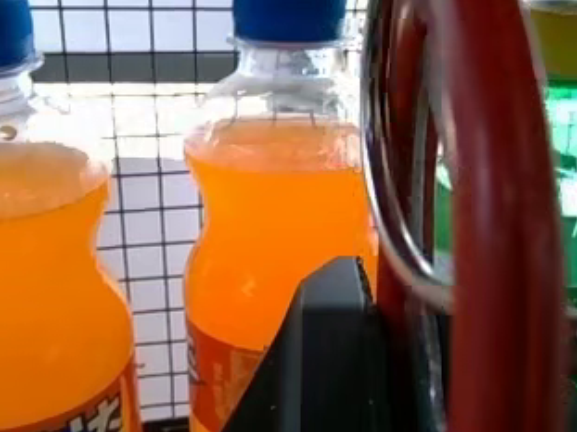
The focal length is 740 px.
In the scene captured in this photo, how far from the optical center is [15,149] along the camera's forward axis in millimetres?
174

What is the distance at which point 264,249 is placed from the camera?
19.9 cm

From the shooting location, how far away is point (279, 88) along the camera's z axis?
0.195 meters

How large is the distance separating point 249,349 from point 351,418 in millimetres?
152

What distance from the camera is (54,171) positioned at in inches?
7.00

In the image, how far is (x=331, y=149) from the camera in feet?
0.632

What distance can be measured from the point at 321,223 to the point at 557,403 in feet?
0.470

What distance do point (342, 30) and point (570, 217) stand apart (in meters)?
0.078

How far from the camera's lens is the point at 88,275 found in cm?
18.9

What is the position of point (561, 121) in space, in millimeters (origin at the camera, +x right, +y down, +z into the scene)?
(70, -24, 186)

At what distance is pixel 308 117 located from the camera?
193 millimetres

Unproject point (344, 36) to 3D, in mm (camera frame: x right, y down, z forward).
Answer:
(15, -49, 199)

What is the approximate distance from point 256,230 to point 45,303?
56 millimetres

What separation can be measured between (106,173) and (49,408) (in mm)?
61

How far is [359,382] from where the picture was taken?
0.215 feet

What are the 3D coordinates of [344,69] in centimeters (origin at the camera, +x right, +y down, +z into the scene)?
(1.5, -4.0, 19.9)

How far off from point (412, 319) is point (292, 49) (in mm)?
136

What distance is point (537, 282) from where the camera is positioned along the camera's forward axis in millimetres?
50
